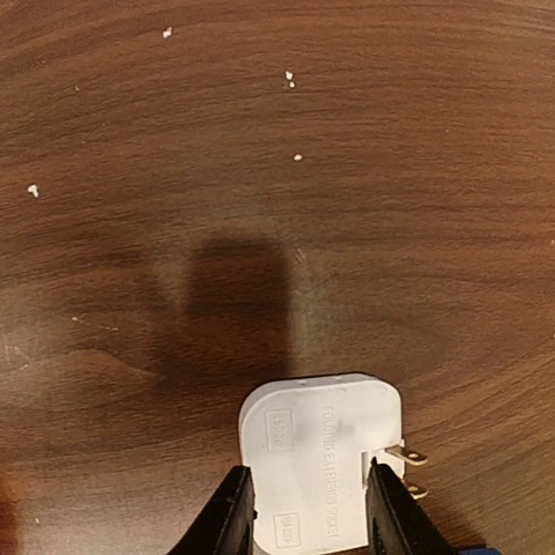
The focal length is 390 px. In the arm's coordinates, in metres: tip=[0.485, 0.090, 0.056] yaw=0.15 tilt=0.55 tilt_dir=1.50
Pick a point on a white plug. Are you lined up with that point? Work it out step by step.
White plug: at (316, 445)
Spot straight below the gripper: (299, 454)
Error right in the image ≈ 0.006 m
Error up in the image ≈ 0.003 m
Image right, in the arm's axes = (cos(yaw), sin(yaw)) = (cos(0.15), sin(0.15)) = (0.989, 0.149)
Image up, in the arm's axes = (-sin(yaw), cos(yaw)) = (-0.149, 0.989)
Move = error right × image right + error up × image up = 0.006 × (0.989, 0.149) + 0.003 × (-0.149, 0.989) = (0.005, 0.004) m
Target = tip + move = (0.485, 0.090) + (0.005, 0.004) = (0.490, 0.094) m
Length of the move = √(0.005² + 0.004²) = 0.006 m
Lined up (within 0.02 m)? 0.006 < 0.02, so yes
